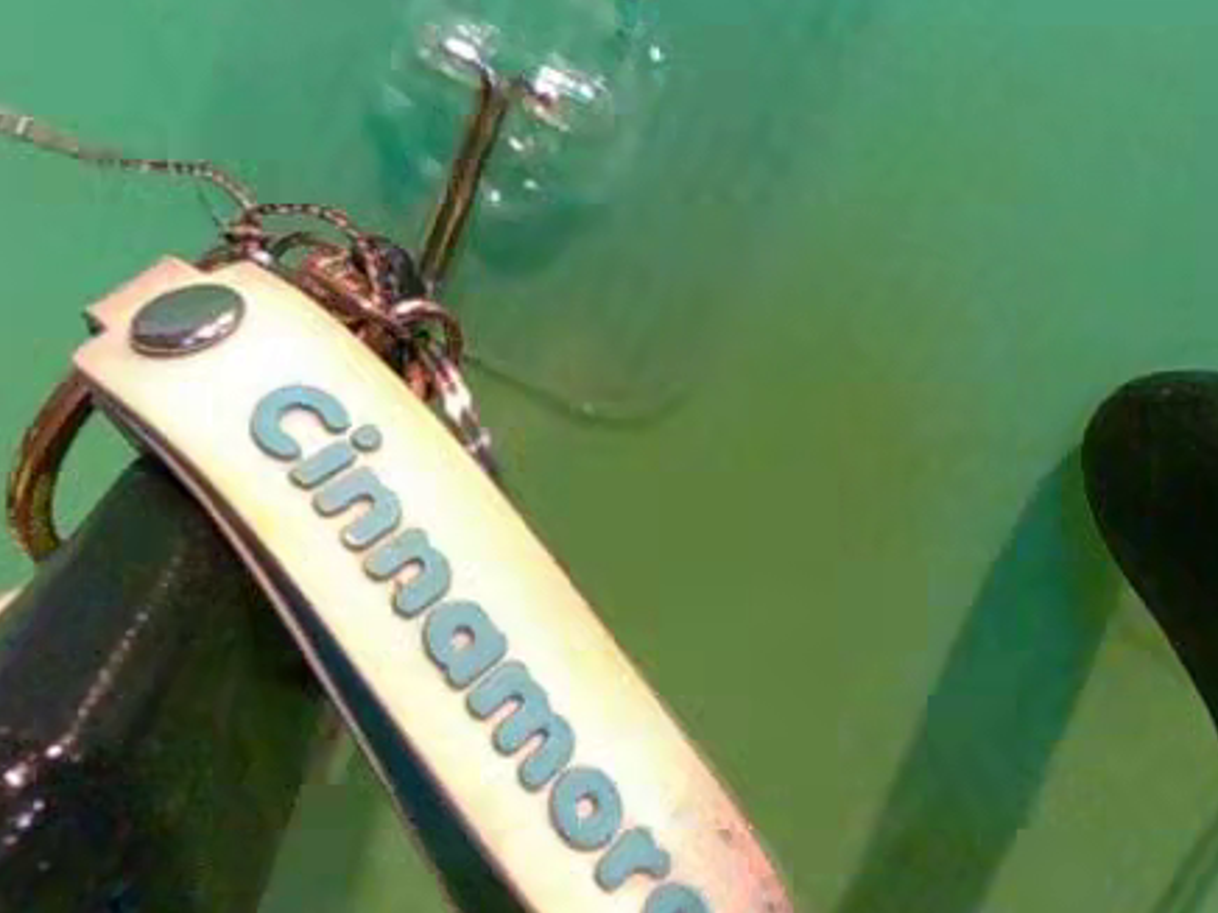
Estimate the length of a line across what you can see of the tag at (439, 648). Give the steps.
Actual size ≈ 1.6 cm
Edge pixels: (347, 719), (554, 561)
Size in pixels = √((554 - 347)² + (719 - 561)²) = 260 px
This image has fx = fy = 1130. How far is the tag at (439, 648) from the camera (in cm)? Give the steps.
Distance from the camera = focal length × actual size / size in pixels = 1130 × 1.6 / 260 = 7.0 cm
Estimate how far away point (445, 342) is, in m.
0.090
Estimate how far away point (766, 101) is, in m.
0.104
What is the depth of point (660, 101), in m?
0.104
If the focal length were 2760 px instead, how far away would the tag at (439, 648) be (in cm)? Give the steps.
Distance from the camera = focal length × actual size / size in pixels = 2760 × 1.6 / 260 = 17.0 cm
